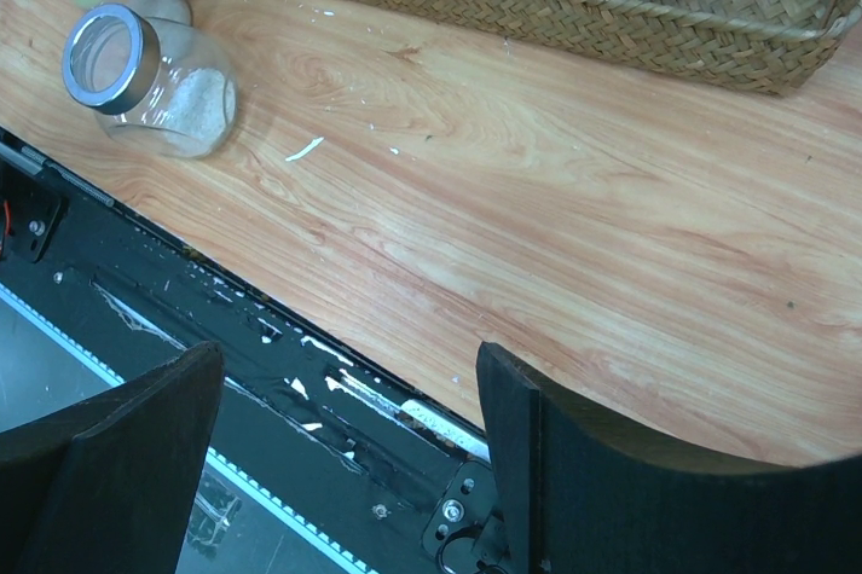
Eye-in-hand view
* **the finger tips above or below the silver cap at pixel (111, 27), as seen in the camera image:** below
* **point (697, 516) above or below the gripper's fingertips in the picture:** below
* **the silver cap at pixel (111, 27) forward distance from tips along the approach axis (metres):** 0.262
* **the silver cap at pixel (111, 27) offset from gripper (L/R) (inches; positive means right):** -6.4
